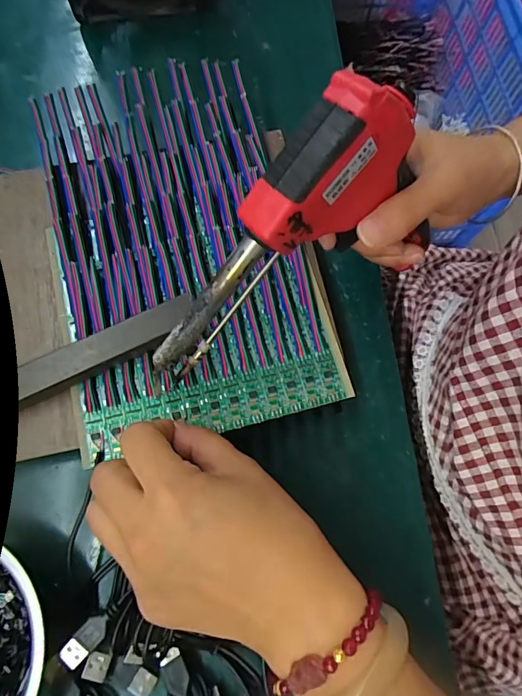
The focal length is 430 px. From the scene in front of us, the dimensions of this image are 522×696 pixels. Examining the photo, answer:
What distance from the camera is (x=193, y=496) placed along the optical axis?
18.3cm

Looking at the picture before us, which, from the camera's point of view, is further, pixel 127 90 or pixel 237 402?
pixel 127 90

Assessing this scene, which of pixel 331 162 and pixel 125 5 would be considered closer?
pixel 331 162

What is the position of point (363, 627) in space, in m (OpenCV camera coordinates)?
(0.042, 0.115, 0.178)

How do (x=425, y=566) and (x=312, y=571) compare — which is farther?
(x=425, y=566)

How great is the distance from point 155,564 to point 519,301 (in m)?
0.217

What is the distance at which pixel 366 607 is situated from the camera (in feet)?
0.607

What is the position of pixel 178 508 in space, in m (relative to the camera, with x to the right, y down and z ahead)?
(-0.034, 0.067, 0.180)

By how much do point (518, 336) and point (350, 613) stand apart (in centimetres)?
16.3

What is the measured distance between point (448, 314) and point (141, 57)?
0.371 metres

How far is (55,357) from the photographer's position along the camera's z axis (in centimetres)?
25.1

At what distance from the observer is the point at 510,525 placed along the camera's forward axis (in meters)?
0.263

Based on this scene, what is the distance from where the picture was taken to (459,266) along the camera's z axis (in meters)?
0.447

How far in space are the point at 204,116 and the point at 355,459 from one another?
10.20 inches

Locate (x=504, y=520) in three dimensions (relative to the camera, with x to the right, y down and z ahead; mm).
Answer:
(149, 106, 266)

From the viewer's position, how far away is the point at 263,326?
0.278m

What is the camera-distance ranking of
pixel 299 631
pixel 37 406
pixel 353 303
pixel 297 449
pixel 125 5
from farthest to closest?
pixel 125 5 → pixel 353 303 → pixel 297 449 → pixel 37 406 → pixel 299 631

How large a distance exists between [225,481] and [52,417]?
12.7cm

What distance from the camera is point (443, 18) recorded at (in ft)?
3.484

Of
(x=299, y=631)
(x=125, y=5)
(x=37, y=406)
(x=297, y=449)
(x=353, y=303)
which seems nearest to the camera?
(x=299, y=631)

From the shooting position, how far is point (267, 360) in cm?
27.2

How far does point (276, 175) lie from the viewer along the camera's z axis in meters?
0.198

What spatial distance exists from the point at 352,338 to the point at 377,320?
0.025 metres
